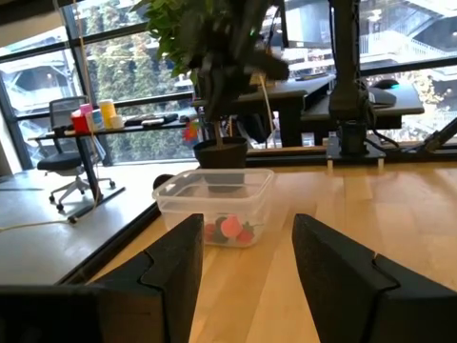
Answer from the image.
**how far ahead of the gripper tips is the box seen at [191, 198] along its axis
(in m) Number only.**
0.304

**Would the gripper have to move left or right to meet the box?**
left

